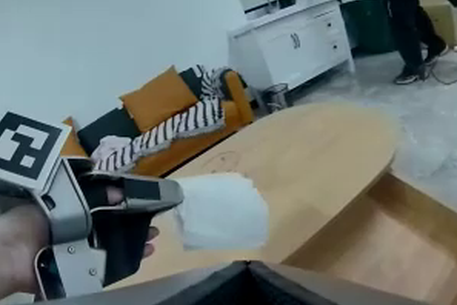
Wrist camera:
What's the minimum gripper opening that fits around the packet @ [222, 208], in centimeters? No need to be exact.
Around 10 cm
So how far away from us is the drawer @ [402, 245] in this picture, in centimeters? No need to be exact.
Around 37 cm
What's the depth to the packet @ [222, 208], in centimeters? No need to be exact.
Around 24 cm
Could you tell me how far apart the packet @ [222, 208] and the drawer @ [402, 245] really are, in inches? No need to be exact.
Around 14 in
